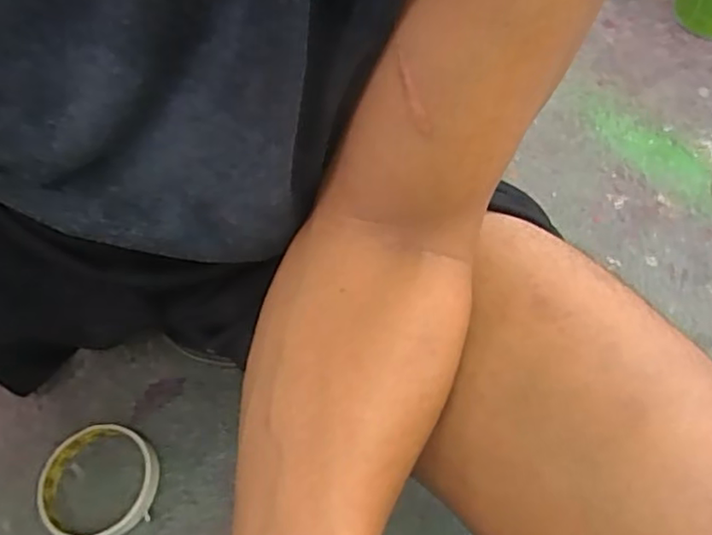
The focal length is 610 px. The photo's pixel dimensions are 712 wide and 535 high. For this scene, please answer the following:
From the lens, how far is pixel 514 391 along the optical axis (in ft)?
0.861

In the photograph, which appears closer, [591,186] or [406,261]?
[406,261]

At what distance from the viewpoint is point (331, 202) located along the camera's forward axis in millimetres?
291

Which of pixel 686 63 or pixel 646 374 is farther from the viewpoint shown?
pixel 686 63

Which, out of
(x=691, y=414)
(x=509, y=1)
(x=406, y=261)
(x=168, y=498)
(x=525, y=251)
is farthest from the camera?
(x=168, y=498)

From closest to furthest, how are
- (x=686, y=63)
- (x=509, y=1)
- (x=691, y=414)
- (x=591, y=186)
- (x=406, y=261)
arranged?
1. (x=509, y=1)
2. (x=691, y=414)
3. (x=406, y=261)
4. (x=591, y=186)
5. (x=686, y=63)

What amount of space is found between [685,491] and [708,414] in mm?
34

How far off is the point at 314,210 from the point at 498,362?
11.5 centimetres

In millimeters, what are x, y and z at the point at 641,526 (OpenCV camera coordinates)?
(105, 95, 214)

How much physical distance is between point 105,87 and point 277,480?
0.181 m

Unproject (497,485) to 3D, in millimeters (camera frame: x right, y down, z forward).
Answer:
(63, 95, 263)

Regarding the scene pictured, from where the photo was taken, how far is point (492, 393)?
27.3cm

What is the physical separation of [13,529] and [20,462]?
0.049m

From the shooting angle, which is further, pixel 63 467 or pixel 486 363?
pixel 63 467

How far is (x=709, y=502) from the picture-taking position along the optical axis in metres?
0.207

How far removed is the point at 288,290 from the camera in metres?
0.295

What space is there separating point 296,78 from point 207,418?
36.1 centimetres

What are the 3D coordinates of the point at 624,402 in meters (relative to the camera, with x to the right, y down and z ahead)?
(0.108, 0.054, 0.234)

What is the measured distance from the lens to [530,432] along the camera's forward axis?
251 mm

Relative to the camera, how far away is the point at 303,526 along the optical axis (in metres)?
0.256

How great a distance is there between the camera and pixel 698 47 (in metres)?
0.677

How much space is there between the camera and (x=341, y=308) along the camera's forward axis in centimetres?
27.9

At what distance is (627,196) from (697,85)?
18.8 cm
